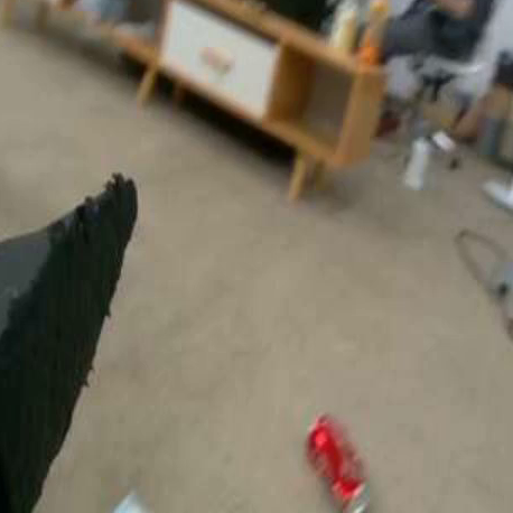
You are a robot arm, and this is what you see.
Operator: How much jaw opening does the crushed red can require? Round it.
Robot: 0.06 m
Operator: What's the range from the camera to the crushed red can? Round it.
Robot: 0.83 m
